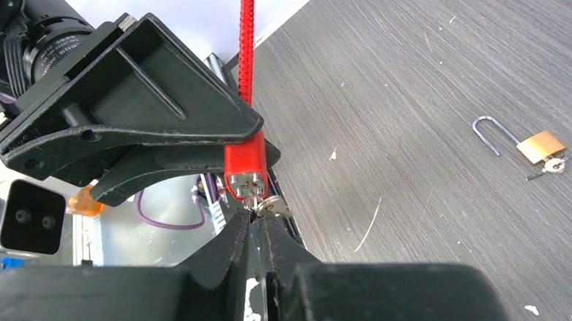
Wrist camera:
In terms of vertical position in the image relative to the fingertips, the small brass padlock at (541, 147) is further up.
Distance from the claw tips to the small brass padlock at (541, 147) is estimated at 14 in.
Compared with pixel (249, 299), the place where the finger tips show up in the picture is higher.
